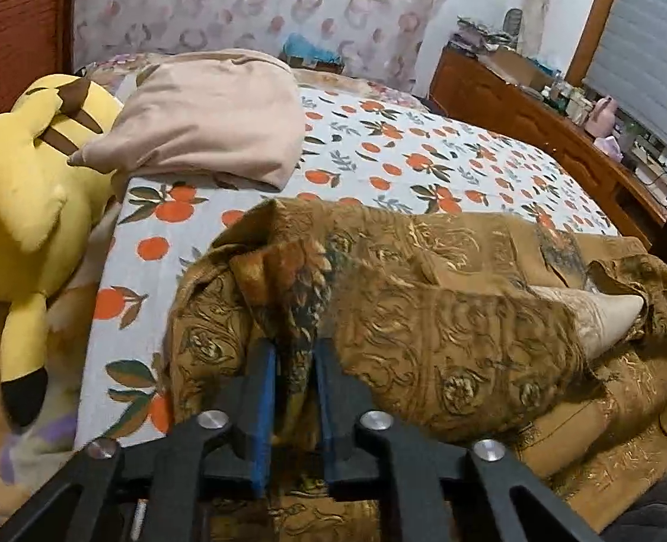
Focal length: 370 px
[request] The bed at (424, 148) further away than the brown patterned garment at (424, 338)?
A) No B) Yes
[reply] B)
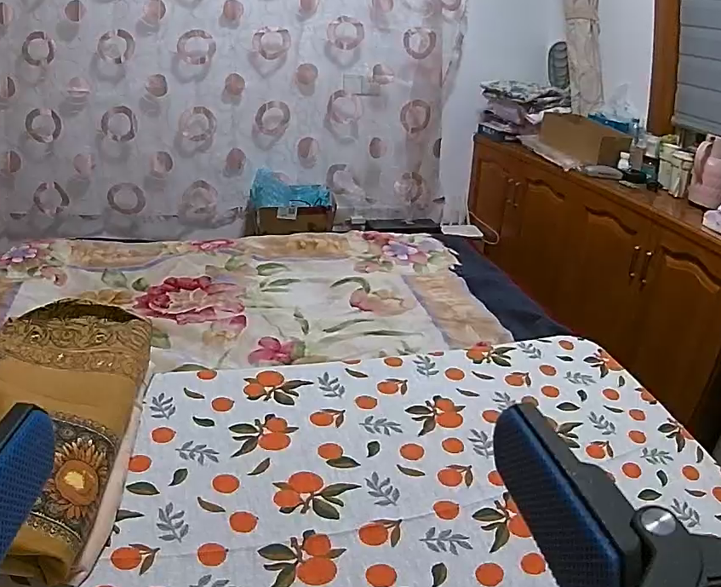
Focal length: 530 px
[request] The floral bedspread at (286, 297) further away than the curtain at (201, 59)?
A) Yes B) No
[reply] B)
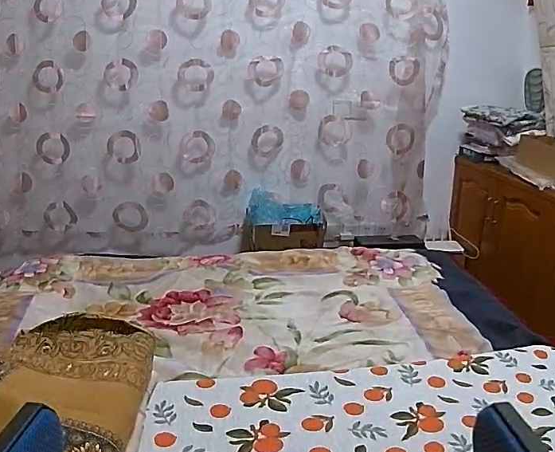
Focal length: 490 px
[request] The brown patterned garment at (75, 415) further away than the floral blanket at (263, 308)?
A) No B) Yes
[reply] A)
